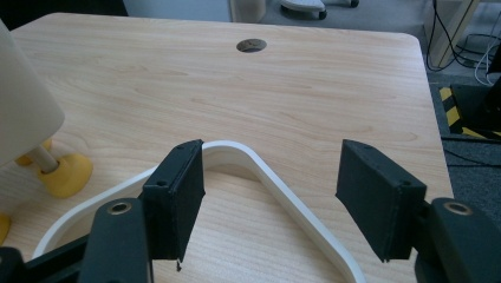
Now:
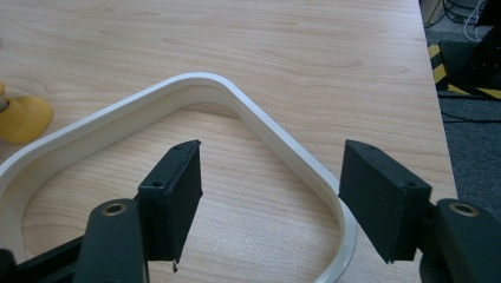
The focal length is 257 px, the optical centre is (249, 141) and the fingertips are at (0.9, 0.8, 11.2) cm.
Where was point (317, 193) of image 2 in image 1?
[333, 262]
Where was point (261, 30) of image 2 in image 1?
[280, 92]
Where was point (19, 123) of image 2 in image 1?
[65, 179]
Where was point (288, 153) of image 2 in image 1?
[300, 218]
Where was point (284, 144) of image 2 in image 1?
[294, 207]
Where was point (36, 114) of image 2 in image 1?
[79, 171]
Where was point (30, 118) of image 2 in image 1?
[74, 174]
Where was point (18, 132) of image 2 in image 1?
[63, 187]
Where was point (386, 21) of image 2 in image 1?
[395, 87]
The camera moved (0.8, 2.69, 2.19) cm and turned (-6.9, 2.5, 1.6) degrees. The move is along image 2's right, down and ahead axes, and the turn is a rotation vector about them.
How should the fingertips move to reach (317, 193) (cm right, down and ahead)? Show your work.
Match in image 1: (333, 262)
Lens distortion: small
Without the rotation = (333, 262) rotated by (6.9, -2.5, -1.6) degrees = (320, 223)
Disparity in y = 223 - 193 = 30 px
Pixels from centre = 223 - 141 = 82 px
Depth = (focal length · move down - pixels from centre · move ahead) / disparity = (257 · 2.69 - 82 · 2.19) / 30 = (691.33 - 179.58) / 30 = 511.75 / 30 = 17.1 cm
Right of the camera = (x - centre x) · depth / focal length = (317 - 249) · 17.1 / 257 = 4.5 cm
Down from the camera = (y - centre y) · depth / focal length = (193 - 141) · 17.1 / 257 = 3.5 cm
From the fingertips = (right, down, depth) - fingertips = (4.5, 3.5, 17.1) - (0.9, 0.8, 11.2) = (3.6, 2.7, 5.9) cm
Between the fingers? no
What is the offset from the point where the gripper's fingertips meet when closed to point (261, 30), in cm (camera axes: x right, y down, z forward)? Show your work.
Match in image 1: (280, 92)
Lens distortion: small
Without the rotation = (280, 92) rotated by (6.9, -2.5, -1.6) degrees = (268, 59)
Disparity in y = 59 - 30 = 29 px
Pixels from centre = 59 - 141 = -82 px
Depth = (focal length · move down - pixels from centre · move ahead) / disparity = (257 · 2.69 - (-82) · 2.19) / 29 = (691.33 - (-179.58)) / 29 = 870.91 / 29 = 30.0 cm
Right of the camera ≈ 1.4 cm
Down from the camera ≈ -13.2 cm
From the fingertips = (right, down, depth) - fingertips = (1.4, -13.2, 30.0) - (0.9, 0.8, 11.2) = (0.5, -14.0, 18.8) cm
Between the fingers? no
